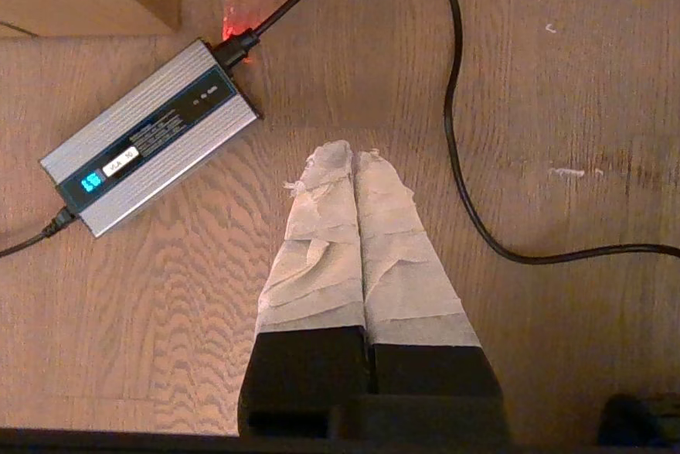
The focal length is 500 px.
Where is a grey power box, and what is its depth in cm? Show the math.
Position in the image: (183, 112)
Edges: (66, 204), (229, 78)
Size in the image = √((229 − 66)² + (204 − 78)²) = 206 px
True size ≈ 21.2 cm
Distance = focal length × true size / size in the image = 500 × 21.2 / 206 = 51.5 cm
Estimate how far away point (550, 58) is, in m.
0.541
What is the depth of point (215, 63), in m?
0.502
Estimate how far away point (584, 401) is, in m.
0.568
